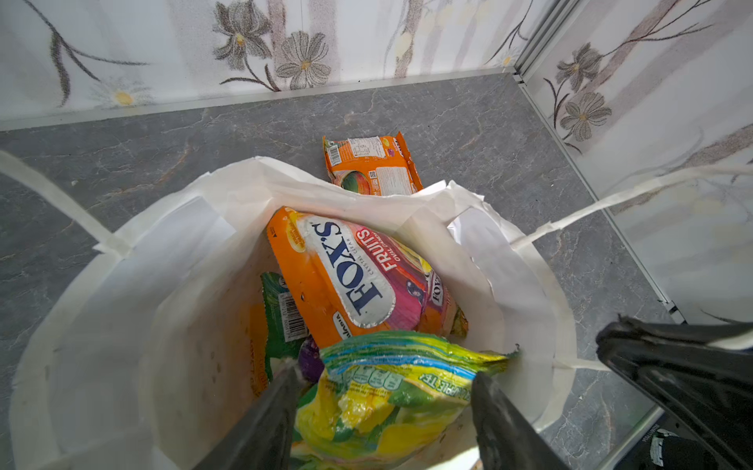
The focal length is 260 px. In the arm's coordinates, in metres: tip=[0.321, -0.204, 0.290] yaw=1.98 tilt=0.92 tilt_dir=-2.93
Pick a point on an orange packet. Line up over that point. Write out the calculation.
Orange packet: at (370, 165)
Spot straight below the gripper: (362, 377)
Error right in the picture: about 0.043 m
Error up in the picture: about 0.280 m
Picture right, in the arm's axes = (cos(yaw), sin(yaw)) = (cos(1.98), sin(1.98)) = (-0.398, 0.917)
Picture up, in the arm's axes = (-sin(yaw), cos(yaw)) = (-0.917, -0.398)
Move = error right * picture right + error up * picture up = 0.043 * (-0.398, 0.917) + 0.280 * (-0.917, -0.398) = (-0.274, -0.072) m
Goal = tip + move = (0.321, -0.204) + (-0.274, -0.072) = (0.047, -0.276) m
Distance to move = sqrt((-0.274)^2 + (-0.072)^2) = 0.283 m
Lined up before the move (within 0.02 m)? 0.283 >= 0.02, so no
